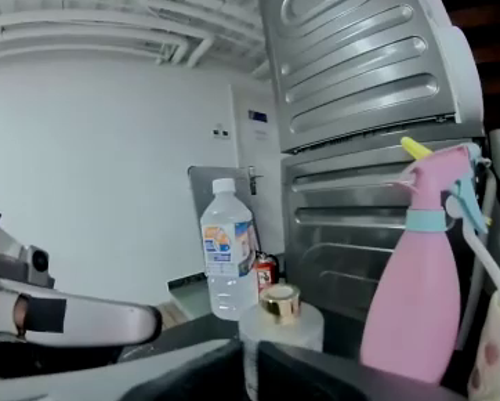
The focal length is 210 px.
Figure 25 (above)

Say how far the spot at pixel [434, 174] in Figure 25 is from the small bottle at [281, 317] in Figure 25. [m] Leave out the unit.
0.157
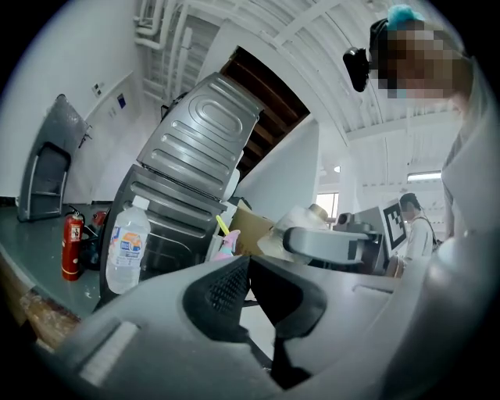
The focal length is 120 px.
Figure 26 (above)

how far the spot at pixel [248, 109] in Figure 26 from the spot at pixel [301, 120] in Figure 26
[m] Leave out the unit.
1.149
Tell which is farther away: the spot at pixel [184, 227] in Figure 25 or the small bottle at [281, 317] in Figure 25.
spot at pixel [184, 227] in Figure 25
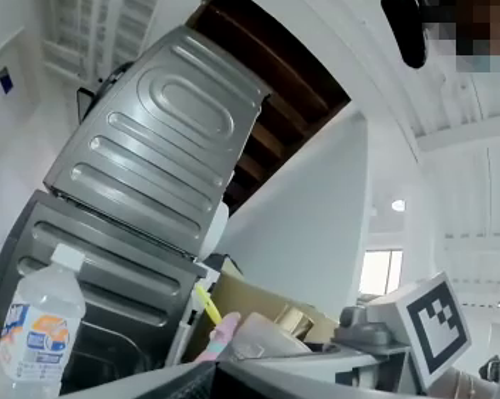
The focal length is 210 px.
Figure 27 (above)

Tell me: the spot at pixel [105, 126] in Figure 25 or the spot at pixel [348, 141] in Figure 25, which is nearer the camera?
spot at pixel [348, 141] in Figure 25
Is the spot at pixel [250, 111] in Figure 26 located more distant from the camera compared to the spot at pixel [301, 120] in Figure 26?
Nope
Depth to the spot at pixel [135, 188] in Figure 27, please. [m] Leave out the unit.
0.544
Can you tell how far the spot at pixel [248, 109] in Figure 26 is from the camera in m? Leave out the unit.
0.747
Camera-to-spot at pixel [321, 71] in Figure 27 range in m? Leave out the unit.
1.662
